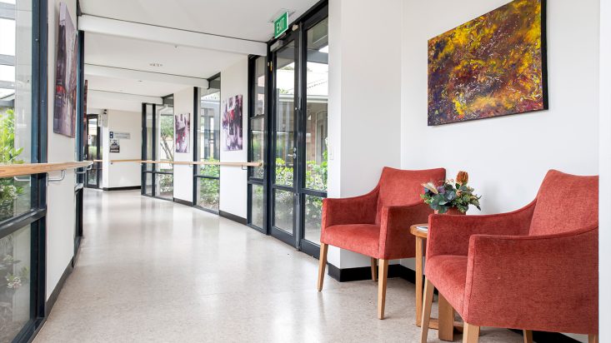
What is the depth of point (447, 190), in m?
2.512
